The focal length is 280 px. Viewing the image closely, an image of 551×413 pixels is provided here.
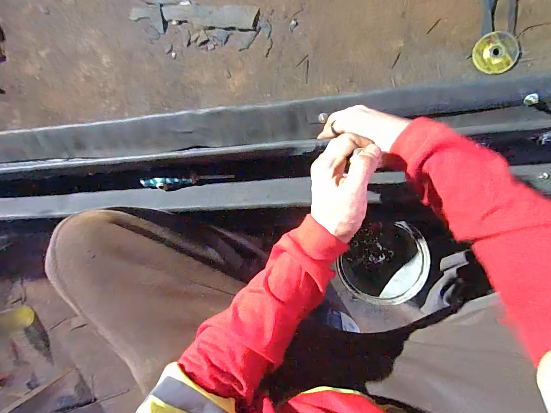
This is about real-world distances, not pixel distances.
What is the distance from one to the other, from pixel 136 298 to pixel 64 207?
300 millimetres

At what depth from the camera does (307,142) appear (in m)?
0.387

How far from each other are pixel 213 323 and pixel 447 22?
0.826 metres

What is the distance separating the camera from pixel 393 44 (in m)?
0.682

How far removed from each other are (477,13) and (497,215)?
666mm

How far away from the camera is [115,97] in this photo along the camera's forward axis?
2.664 ft

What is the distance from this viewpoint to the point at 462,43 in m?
0.642

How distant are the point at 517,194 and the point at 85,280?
1.497ft

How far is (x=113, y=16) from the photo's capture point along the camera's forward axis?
2.613ft

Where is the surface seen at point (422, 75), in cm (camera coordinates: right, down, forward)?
(35.4, -31.6, 65.5)

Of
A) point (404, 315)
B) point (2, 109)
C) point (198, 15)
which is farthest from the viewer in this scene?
point (2, 109)

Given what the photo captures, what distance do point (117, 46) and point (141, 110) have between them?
19.2 cm

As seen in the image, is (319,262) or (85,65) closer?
(319,262)

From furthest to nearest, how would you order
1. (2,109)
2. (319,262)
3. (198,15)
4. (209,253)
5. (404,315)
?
(2,109) > (198,15) > (404,315) > (209,253) > (319,262)

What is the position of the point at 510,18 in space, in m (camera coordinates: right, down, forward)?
(0.546, -0.436, 0.623)

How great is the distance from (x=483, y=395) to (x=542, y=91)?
399mm

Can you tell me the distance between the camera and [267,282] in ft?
0.943

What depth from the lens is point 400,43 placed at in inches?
26.70

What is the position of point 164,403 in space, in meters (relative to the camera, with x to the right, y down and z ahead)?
(-0.094, 0.166, 0.239)

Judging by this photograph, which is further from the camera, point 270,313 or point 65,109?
point 65,109

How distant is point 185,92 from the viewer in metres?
0.783

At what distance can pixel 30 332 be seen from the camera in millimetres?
899

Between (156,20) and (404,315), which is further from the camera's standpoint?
(156,20)
